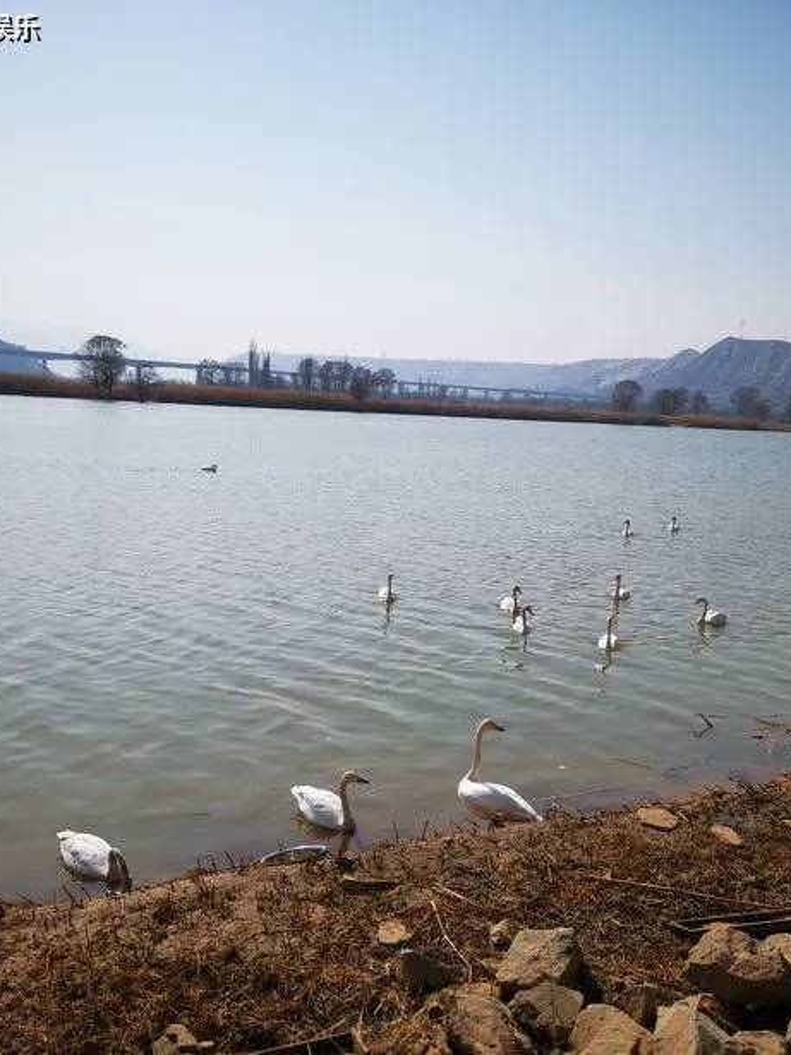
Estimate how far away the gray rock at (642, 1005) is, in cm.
444.9
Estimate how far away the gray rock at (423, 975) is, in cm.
474.2
